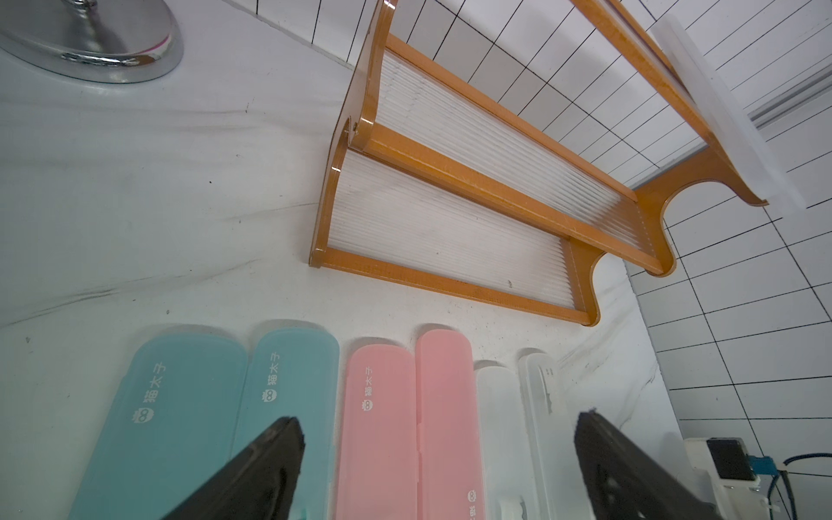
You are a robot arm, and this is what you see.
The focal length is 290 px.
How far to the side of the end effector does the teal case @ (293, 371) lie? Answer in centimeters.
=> left 12.0
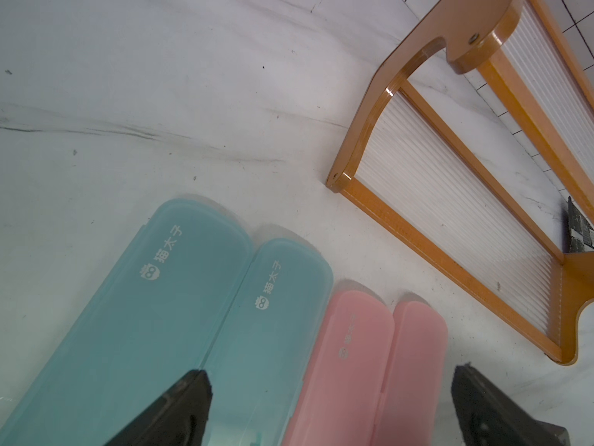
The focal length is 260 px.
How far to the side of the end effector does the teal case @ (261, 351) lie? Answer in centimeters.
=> left 4.5
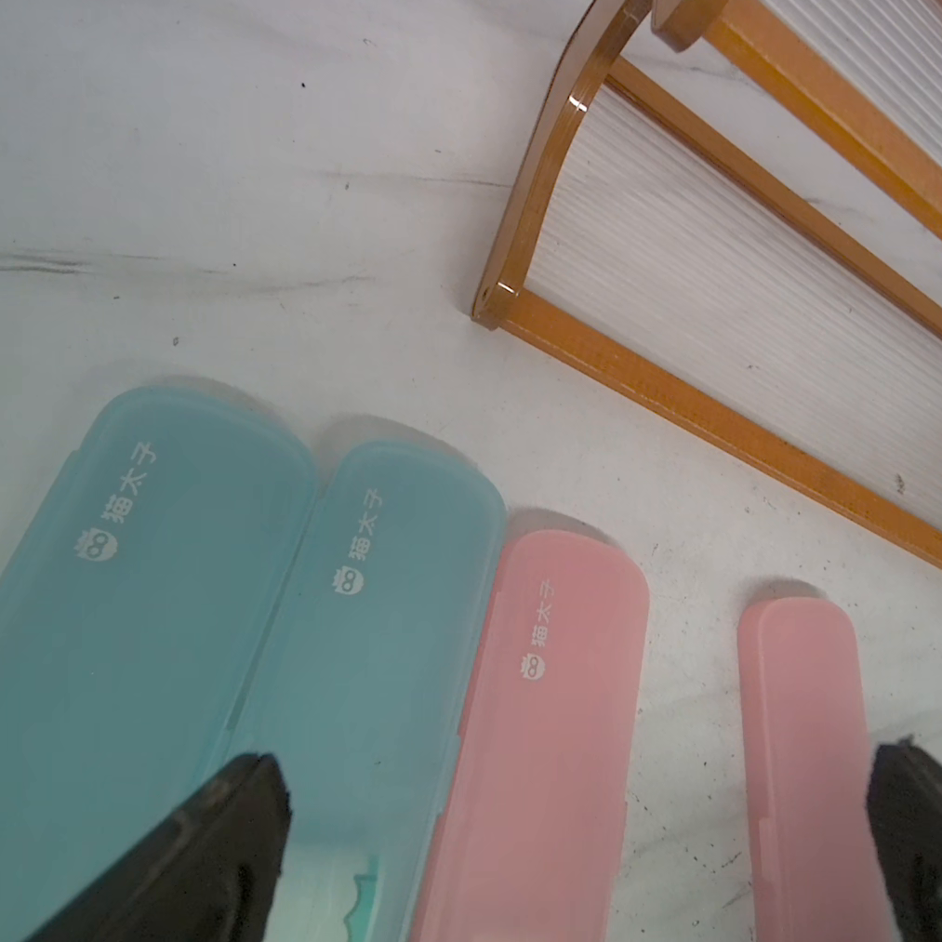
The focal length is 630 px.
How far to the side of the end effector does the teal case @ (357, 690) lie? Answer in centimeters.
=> left 7.0
